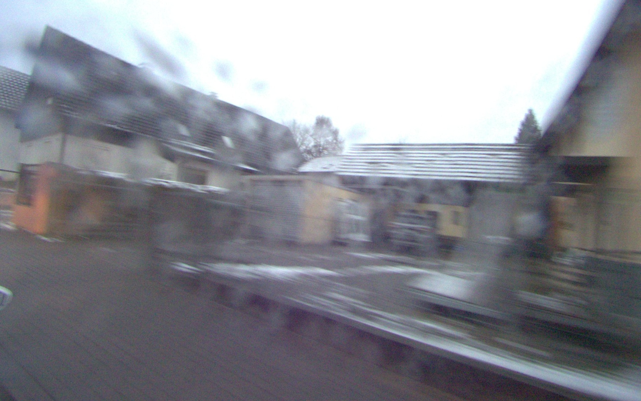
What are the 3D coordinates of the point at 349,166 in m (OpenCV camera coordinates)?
(1.69, -2.50, 20.02)

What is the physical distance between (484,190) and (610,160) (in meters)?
11.1

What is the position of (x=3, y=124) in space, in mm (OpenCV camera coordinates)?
(-20717, -5289, 21419)

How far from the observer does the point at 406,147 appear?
20.2 m

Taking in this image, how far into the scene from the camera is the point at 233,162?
70.2 feet

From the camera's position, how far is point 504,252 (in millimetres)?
4084

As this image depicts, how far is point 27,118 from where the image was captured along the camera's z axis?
19.7m

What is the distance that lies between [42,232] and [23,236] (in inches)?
13.6

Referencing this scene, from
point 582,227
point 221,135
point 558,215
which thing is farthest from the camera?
point 221,135

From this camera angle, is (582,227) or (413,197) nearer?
(582,227)

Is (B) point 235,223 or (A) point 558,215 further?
(A) point 558,215

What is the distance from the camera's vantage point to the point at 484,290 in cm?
510

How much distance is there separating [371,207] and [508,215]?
52.9 ft

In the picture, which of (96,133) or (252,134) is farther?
(252,134)

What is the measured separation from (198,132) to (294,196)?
13.4 meters

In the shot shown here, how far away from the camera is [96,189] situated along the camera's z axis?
858 cm

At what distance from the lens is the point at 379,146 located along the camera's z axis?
69.0 feet

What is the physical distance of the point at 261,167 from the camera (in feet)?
84.6

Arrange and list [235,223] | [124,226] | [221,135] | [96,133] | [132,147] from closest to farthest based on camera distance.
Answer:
1. [235,223]
2. [124,226]
3. [96,133]
4. [132,147]
5. [221,135]

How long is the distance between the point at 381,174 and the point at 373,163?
1.49m

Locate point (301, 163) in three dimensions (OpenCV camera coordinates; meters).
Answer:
(-1.93, -4.10, 30.88)

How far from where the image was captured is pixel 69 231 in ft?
26.6

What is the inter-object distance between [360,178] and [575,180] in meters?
12.2
